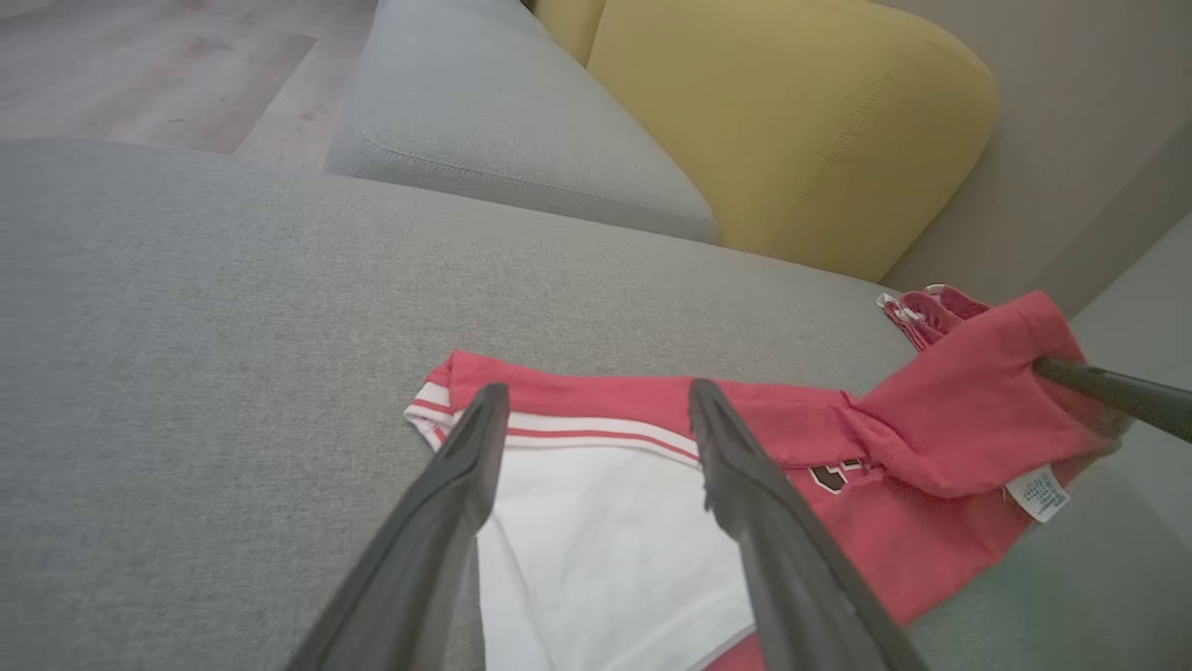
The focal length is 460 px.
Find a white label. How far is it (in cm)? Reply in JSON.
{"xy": [1037, 492], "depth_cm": 25.6}
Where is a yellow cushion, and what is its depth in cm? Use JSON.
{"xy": [791, 120], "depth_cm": 67.3}
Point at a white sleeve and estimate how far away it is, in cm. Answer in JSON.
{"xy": [605, 550], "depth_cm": 18.4}
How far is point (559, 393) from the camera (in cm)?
22.6
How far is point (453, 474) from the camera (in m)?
0.08
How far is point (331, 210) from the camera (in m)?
0.32
